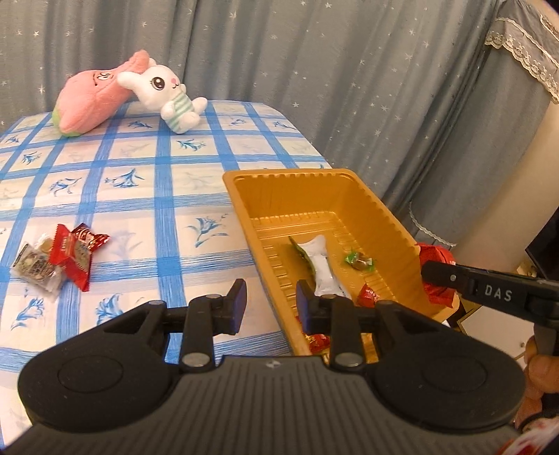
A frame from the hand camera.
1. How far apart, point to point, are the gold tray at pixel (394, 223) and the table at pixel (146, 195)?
about 35.4 centimetres
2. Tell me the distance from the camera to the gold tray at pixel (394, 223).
about 33.1 centimetres
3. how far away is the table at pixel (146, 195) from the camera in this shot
about 35.0 centimetres
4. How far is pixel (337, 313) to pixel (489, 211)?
about 155.7 centimetres
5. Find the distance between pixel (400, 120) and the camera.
about 97.9 centimetres
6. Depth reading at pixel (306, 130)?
about 91.2 centimetres
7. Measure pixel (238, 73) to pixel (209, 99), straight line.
about 12.7 centimetres
